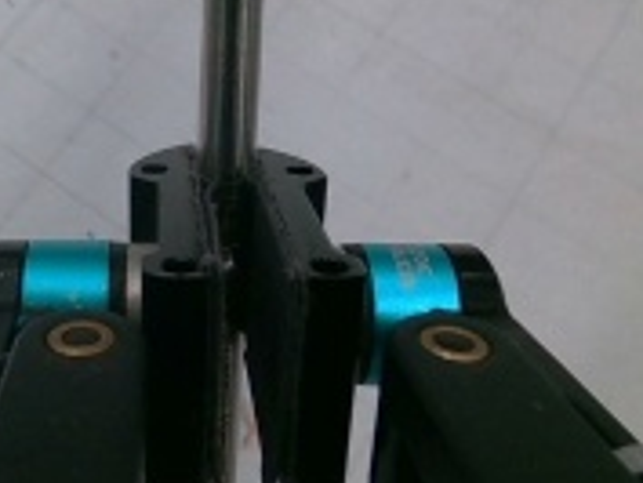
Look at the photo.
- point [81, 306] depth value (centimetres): 7.7
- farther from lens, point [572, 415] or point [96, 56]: point [96, 56]
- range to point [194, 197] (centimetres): 9.3
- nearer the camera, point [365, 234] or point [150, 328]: point [150, 328]
